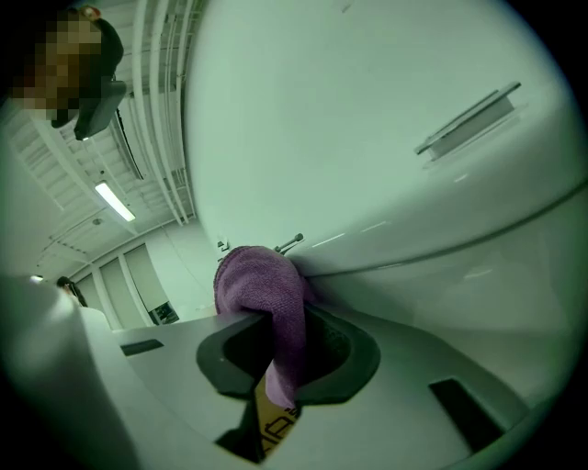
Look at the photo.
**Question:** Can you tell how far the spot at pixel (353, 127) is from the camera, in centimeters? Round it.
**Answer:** 21 centimeters.

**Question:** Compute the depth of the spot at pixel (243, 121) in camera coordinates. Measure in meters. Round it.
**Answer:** 0.43 meters.

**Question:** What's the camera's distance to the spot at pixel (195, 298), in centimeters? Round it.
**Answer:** 265 centimeters.

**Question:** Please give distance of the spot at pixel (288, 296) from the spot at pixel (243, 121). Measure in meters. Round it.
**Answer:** 0.61 meters.

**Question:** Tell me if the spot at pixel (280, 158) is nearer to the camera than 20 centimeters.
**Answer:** No.

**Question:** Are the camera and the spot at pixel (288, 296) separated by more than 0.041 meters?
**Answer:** Yes.

